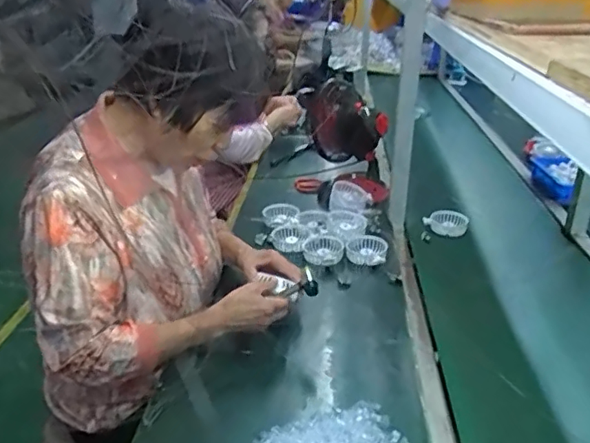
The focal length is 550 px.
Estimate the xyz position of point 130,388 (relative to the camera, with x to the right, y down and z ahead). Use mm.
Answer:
(-291, 295, 997)

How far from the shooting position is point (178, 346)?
0.940m

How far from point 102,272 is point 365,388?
18.23 inches

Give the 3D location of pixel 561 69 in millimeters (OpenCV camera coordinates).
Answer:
(239, -136, 489)

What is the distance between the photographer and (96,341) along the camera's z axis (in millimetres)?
854

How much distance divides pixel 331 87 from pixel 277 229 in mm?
542

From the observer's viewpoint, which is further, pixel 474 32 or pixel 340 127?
pixel 340 127

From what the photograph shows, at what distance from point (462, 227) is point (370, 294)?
0.419m

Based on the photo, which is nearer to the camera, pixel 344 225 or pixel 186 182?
pixel 186 182

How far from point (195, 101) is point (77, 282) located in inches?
12.70

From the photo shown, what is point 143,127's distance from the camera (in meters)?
0.939

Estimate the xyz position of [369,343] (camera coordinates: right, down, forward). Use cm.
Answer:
(13.5, 22.1, 100.5)

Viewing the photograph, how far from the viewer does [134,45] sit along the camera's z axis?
856 millimetres

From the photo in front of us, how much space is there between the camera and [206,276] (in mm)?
1061

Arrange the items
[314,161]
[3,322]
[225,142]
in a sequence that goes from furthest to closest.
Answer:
[3,322] → [314,161] → [225,142]

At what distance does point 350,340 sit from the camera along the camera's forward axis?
104.8cm

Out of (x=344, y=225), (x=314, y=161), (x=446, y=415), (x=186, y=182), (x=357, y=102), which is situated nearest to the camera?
(x=446, y=415)

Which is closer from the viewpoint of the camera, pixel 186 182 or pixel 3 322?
pixel 186 182

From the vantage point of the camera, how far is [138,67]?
2.838 ft

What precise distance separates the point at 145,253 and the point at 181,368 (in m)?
0.198

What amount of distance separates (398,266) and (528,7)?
0.625m

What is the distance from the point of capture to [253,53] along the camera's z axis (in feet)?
2.747

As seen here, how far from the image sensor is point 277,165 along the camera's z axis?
2.027 m
